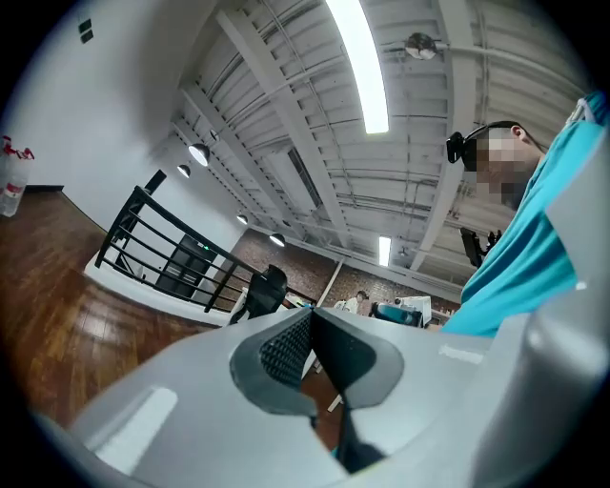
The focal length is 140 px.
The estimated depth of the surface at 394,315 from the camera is 12.2 in.
